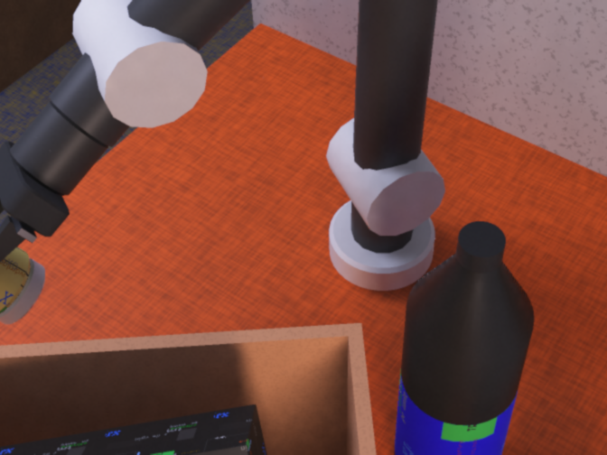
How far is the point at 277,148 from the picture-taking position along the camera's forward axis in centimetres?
113.4

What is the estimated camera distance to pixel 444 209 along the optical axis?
1067 millimetres

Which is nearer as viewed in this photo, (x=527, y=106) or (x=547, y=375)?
(x=547, y=375)

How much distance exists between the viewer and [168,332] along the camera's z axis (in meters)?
0.97

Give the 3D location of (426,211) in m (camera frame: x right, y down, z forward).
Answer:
(0.115, -0.015, 0.940)

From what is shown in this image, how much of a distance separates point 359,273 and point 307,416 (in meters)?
0.23

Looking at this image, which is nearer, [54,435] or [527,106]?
[54,435]

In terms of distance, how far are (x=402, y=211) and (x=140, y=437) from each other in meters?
0.37

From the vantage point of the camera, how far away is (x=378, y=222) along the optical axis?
3.018ft

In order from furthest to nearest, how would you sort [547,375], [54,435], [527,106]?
1. [527,106]
2. [547,375]
3. [54,435]

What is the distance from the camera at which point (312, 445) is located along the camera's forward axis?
32.07 inches

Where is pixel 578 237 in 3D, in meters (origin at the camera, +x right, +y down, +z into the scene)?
(0.283, 0.011, 1.037)

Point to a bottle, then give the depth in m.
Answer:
[462, 351], 0.664 m

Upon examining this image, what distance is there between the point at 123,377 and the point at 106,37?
0.25m

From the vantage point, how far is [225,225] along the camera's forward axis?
1062mm

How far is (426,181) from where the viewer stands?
2.976 ft

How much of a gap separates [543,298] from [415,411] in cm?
29.7

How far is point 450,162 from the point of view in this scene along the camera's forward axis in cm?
111.3
